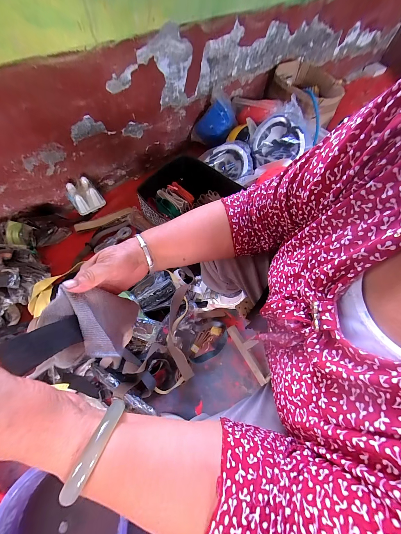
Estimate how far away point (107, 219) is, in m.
0.949
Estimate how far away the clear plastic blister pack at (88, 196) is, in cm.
94.4
